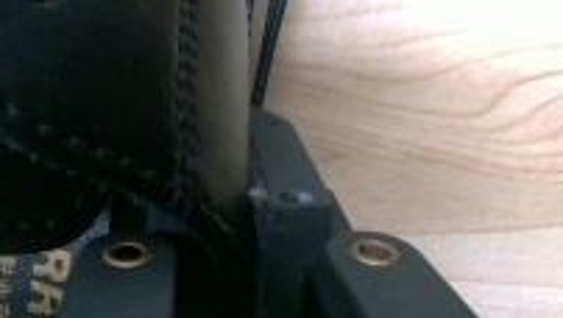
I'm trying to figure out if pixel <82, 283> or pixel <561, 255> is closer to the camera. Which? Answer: pixel <82, 283>
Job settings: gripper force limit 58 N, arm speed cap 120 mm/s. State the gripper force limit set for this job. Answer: 58 N
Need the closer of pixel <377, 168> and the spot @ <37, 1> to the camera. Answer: spot @ <37, 1>
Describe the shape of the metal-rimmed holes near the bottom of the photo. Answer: The holes are round, appearing as ovals from this angle.
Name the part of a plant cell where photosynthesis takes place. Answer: The chloroplast
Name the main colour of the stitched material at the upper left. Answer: Black
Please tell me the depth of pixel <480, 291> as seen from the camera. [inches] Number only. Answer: 7
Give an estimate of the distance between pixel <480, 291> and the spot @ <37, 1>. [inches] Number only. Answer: 6
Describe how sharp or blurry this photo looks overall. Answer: Soft and somewhat blurry
